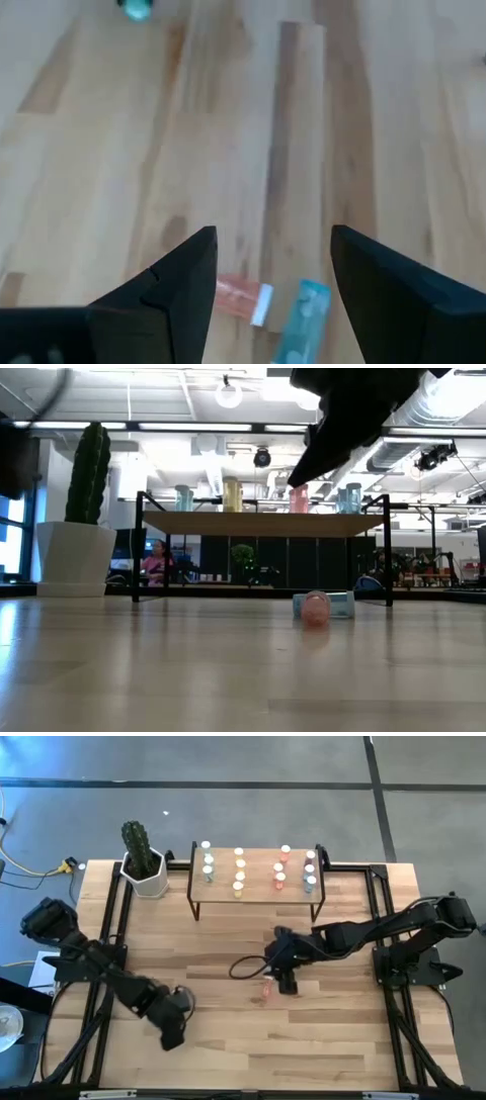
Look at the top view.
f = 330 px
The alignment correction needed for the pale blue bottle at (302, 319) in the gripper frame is 2 cm right and 10 cm down.
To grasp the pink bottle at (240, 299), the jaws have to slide left.
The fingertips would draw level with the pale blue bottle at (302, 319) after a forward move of 7 cm.
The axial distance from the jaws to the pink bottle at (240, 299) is 9 cm.
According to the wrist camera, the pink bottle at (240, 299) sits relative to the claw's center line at 10 cm down.
